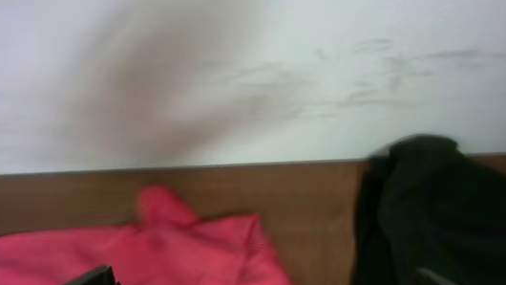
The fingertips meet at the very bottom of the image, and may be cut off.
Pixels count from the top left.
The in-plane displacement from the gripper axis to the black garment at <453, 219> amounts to 211 millimeters right and 120 millimeters down.
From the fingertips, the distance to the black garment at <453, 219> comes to 325 millimeters.
